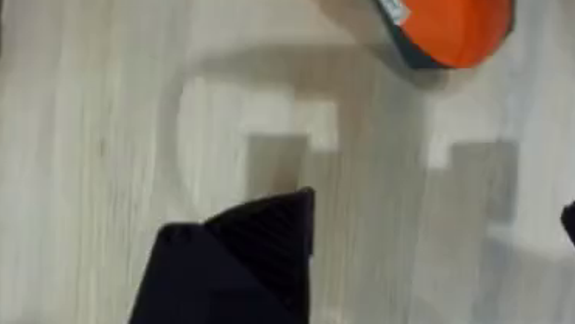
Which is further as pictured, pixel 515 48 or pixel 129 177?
pixel 129 177

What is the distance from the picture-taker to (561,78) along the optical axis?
38.6cm

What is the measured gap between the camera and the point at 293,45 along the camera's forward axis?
0.400 m

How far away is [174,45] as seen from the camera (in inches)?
16.06

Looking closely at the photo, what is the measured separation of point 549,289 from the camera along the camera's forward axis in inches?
15.98

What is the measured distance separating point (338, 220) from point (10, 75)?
0.262 metres

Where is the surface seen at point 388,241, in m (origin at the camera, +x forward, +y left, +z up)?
(0.412, -0.074, -0.058)

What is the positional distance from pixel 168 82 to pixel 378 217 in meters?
0.182

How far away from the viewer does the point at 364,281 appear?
41.7cm

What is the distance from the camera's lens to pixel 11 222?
437 millimetres

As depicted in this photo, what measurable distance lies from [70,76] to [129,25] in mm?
58

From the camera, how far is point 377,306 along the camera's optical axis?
0.419 meters

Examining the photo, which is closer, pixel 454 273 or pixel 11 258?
pixel 454 273

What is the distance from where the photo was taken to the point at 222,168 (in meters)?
0.416

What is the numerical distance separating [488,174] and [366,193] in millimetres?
89

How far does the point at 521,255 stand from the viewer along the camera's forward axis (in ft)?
1.327

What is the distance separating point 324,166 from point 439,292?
0.413 feet

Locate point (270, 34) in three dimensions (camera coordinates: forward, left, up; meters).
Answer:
(0.401, 0.012, 0.090)

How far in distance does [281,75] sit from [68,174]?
0.572 ft

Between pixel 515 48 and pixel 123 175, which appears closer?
pixel 515 48

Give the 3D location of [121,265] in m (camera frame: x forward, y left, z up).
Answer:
(0.433, 0.124, -0.078)
